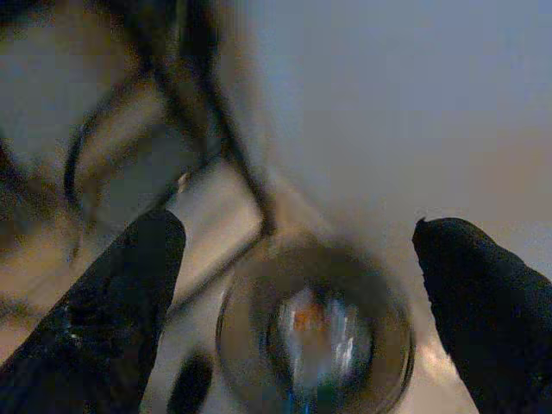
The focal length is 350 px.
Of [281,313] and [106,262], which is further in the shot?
[281,313]

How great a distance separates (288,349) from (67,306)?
58.6 cm

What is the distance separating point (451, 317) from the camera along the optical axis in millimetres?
83

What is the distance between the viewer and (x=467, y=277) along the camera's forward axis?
78 mm

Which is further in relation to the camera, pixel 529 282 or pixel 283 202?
pixel 283 202

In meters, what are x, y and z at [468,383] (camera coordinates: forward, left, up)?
(0.076, -0.042, -0.040)

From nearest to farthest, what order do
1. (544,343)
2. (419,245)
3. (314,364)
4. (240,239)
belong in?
(544,343), (419,245), (314,364), (240,239)

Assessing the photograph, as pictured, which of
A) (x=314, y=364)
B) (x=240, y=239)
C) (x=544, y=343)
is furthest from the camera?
(x=240, y=239)

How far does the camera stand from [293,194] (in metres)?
0.638

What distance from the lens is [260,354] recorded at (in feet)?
1.991

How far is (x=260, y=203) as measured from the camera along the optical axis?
25.48 inches

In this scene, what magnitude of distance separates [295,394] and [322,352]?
8.0 centimetres

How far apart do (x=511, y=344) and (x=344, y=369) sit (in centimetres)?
55.7

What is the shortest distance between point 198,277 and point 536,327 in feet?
2.175

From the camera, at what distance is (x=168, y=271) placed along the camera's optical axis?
0.086 m

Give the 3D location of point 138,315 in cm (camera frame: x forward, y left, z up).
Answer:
(6.8, 2.7, -2.2)

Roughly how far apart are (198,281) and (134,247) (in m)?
0.626

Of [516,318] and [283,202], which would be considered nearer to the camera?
[516,318]

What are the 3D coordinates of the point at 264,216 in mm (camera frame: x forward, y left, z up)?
(686, 23, -24)

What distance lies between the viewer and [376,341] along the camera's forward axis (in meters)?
0.560

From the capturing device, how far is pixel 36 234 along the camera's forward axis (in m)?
0.820

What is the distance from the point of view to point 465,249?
3.18 inches
